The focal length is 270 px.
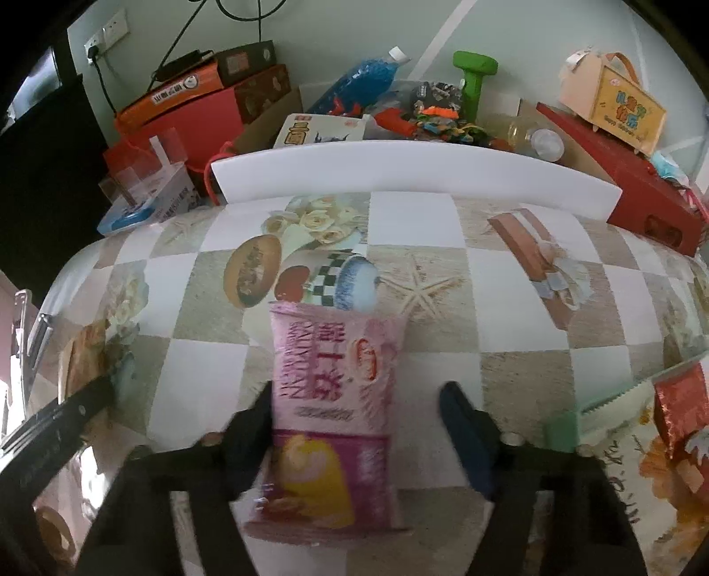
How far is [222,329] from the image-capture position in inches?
5.64

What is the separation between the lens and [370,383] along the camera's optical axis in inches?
3.84

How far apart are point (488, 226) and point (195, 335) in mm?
201

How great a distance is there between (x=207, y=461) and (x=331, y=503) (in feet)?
0.138

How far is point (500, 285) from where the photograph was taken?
144 millimetres

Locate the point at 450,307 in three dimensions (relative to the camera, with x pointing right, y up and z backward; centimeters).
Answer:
(4.9, 0.3, -14.0)

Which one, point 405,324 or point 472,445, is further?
point 405,324

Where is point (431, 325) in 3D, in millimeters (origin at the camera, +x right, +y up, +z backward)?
(37, -7, -137)

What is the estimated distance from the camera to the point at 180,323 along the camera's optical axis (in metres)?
0.148

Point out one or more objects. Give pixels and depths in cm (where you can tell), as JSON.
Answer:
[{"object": "green dumbbell", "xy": [474, 75]}, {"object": "blue bottle", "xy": [359, 79], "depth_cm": 28.8}, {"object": "pink snack bag", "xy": [333, 398], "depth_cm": 9.2}, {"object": "white board", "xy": [411, 173], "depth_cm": 19.2}]

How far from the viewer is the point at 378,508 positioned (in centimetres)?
7.7

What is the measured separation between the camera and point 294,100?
34.9cm

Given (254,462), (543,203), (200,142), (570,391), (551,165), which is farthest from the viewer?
(200,142)

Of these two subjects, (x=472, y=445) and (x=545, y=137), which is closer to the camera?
(x=472, y=445)

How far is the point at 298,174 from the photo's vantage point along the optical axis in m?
0.201

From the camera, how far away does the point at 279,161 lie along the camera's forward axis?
193mm

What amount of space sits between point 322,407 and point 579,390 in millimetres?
139

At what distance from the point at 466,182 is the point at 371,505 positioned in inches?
8.71
